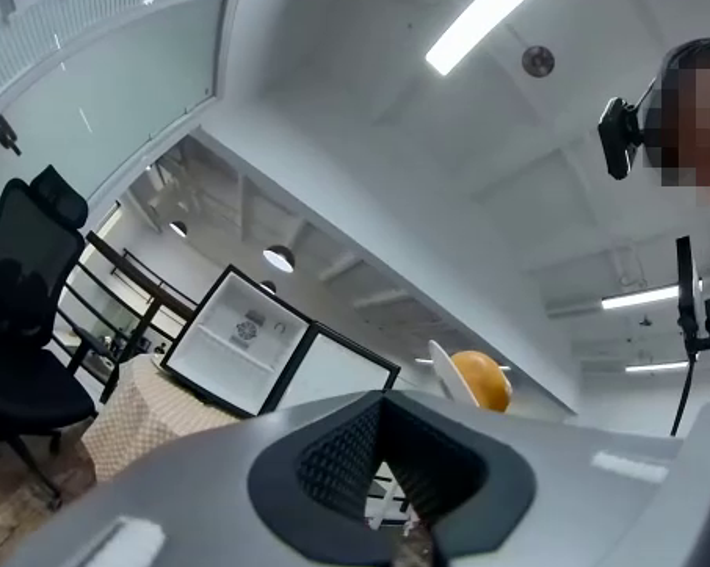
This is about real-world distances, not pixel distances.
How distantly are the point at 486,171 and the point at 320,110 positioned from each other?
203.2cm

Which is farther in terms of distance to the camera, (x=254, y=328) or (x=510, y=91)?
(x=510, y=91)

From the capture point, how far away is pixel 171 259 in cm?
481.9

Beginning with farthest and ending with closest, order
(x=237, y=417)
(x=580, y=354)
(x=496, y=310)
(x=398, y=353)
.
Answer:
(x=398, y=353)
(x=580, y=354)
(x=496, y=310)
(x=237, y=417)

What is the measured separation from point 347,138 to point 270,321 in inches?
82.57

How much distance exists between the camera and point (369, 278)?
563.2cm

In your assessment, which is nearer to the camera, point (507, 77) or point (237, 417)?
point (237, 417)

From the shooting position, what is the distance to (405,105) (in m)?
2.242

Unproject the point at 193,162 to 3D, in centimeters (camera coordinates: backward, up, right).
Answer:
(-408.6, 241.0, -333.2)

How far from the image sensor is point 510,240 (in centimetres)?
297.2

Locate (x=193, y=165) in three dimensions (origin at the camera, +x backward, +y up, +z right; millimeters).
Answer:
(-4161, 2380, -3376)

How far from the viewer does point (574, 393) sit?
3592 millimetres

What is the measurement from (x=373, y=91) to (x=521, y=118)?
5.258 feet

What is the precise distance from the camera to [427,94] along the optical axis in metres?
2.021

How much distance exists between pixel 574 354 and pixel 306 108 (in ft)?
21.550

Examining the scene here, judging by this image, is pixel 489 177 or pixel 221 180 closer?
pixel 489 177

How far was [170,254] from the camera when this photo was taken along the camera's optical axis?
4.808 metres

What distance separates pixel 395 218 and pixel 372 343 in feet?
15.112

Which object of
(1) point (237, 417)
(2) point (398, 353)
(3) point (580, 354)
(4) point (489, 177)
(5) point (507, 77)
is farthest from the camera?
(2) point (398, 353)

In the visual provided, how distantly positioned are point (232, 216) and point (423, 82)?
479.6cm

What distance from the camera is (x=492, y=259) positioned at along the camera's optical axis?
9.582 ft

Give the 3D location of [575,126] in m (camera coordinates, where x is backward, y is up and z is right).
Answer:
(-1.418, 1.535, 2.072)

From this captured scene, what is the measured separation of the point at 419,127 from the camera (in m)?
2.390
